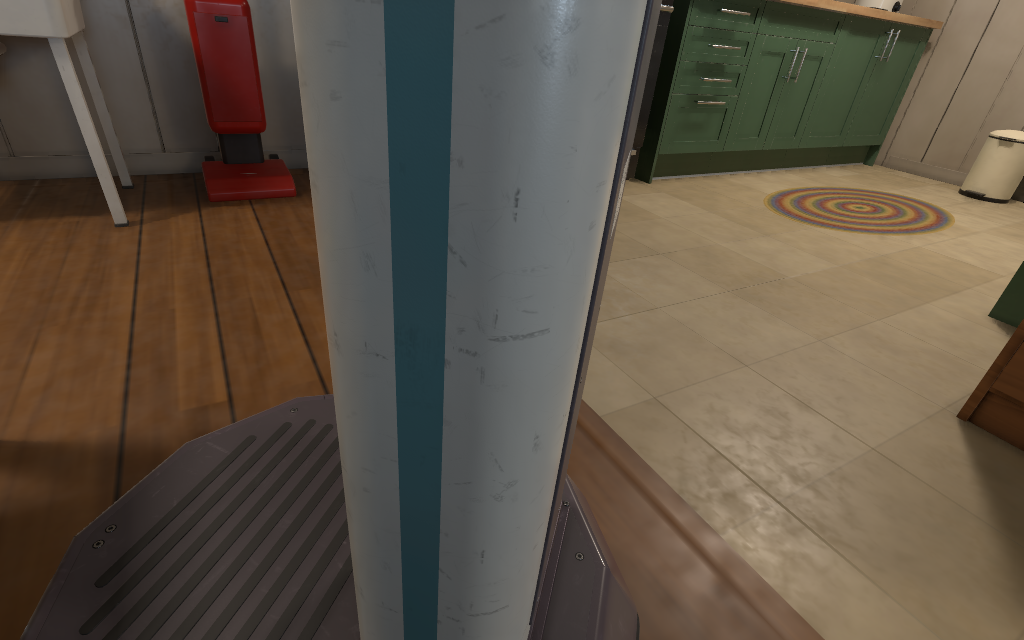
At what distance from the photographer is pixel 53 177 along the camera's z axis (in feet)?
6.283

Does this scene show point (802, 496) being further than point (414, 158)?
Yes

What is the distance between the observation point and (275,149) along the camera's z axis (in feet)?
7.372

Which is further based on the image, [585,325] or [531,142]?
[585,325]

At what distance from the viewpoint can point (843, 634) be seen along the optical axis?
2.254 ft

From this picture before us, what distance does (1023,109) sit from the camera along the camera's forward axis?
3051 mm

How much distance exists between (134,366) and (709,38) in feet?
8.585

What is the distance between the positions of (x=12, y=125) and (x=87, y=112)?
26.87 inches

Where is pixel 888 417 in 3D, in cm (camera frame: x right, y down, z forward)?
(82.1, 21.3, 111.4)

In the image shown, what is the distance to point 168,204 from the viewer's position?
1.803 meters

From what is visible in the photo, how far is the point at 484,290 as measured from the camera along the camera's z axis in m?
0.170

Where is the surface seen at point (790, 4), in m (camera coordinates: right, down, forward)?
(1.396, -1.581, 2.561)

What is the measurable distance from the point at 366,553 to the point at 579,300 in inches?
7.07

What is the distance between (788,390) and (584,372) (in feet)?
3.495

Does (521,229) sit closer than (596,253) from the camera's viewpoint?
Yes

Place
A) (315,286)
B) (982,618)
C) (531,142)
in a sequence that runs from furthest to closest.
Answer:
1. (315,286)
2. (982,618)
3. (531,142)

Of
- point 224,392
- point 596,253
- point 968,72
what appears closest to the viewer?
point 596,253

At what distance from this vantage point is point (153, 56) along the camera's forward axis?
189.7 centimetres

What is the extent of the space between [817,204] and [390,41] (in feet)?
9.830

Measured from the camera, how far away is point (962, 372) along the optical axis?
130.8cm

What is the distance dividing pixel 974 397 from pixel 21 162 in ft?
9.734

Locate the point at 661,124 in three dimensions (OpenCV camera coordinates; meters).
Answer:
(0.738, -0.966, 2.524)

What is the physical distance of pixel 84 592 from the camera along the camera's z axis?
402mm
